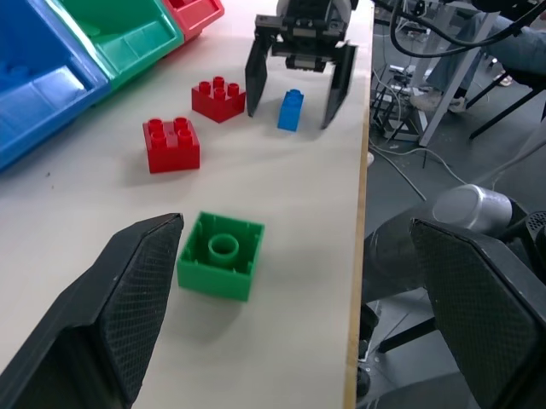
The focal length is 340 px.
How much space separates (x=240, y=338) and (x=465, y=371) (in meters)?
0.09

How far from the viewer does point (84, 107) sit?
0.684ft

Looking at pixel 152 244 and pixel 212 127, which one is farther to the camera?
pixel 212 127

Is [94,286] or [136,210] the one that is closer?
[94,286]

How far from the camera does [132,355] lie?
2.62 inches

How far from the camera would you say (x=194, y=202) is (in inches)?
7.76

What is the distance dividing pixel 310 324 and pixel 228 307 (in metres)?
0.04

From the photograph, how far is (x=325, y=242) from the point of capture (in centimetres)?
18.3

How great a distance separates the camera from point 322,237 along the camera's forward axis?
0.19 metres

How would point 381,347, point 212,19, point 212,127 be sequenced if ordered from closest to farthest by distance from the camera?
point 212,127, point 212,19, point 381,347

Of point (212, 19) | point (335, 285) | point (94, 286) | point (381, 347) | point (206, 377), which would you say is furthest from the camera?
point (381, 347)

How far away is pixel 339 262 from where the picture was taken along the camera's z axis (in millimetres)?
174

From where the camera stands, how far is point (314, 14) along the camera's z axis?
253 millimetres

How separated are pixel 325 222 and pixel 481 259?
0.410 ft

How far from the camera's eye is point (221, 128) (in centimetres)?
26.1

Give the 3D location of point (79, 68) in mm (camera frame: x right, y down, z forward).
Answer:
(-120, -86, 208)

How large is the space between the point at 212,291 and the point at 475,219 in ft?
1.09

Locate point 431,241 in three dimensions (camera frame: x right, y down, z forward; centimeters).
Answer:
(4.4, 1.0, 9.2)

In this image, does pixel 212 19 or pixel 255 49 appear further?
pixel 212 19

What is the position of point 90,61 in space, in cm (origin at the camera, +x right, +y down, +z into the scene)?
(-11.8, -9.4, 21.7)

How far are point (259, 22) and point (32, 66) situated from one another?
0.17 meters

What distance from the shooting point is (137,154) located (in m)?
0.22

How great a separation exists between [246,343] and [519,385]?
0.324 ft
